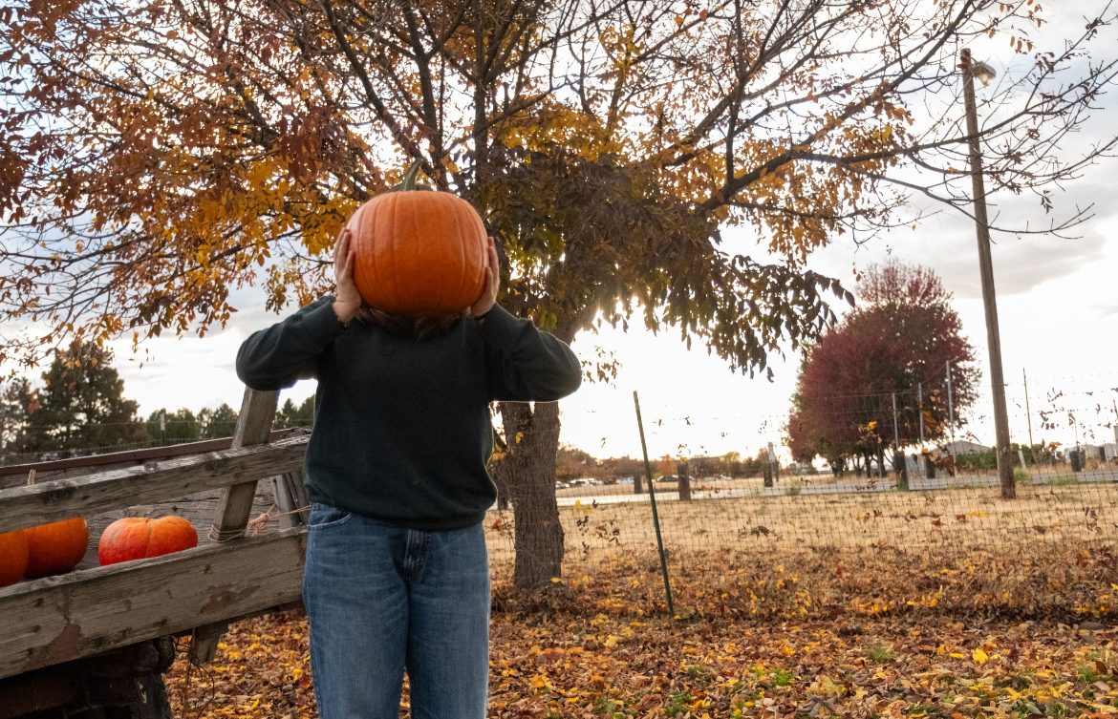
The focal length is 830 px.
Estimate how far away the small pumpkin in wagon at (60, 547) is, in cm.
298.4
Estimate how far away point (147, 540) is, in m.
2.936
